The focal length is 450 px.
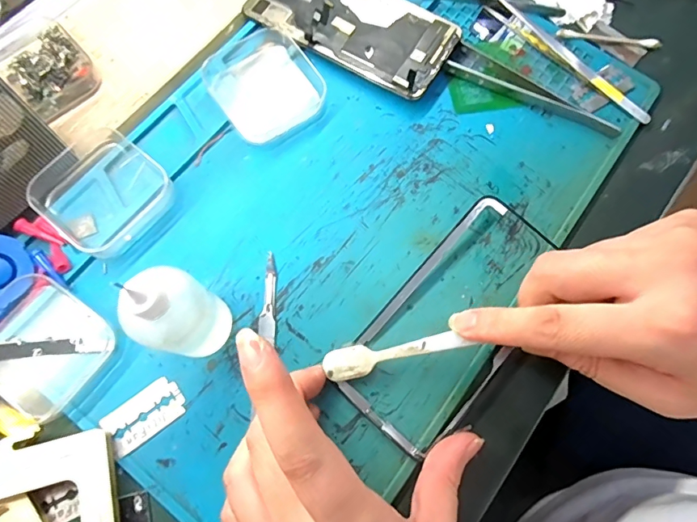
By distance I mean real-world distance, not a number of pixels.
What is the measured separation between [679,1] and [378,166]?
0.259m

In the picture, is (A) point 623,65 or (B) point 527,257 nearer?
(B) point 527,257

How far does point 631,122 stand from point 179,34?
1.010 feet

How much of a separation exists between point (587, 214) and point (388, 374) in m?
0.155

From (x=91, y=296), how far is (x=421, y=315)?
0.595 ft

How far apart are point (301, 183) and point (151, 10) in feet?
0.578

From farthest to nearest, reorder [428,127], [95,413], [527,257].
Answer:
1. [428,127]
2. [527,257]
3. [95,413]

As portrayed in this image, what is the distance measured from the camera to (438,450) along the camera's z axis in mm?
220

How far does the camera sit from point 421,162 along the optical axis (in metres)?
0.281

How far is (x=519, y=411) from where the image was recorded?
0.241 metres

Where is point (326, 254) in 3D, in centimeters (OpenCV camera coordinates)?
(-1.3, -0.4, 26.2)

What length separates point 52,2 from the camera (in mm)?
311

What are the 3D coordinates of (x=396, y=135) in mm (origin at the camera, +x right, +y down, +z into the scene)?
(30, -80, 286)

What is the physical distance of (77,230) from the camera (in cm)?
25.6

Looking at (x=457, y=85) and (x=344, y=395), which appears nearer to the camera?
(x=344, y=395)

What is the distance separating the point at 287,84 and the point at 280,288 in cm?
13.5

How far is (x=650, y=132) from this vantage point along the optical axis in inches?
11.44

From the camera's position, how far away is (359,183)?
0.276m

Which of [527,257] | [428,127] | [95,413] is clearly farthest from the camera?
[428,127]

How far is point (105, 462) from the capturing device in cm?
21.9

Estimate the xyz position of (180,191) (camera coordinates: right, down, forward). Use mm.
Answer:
(-100, -41, 268)

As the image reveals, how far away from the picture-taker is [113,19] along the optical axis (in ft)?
1.031

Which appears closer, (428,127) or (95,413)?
(95,413)
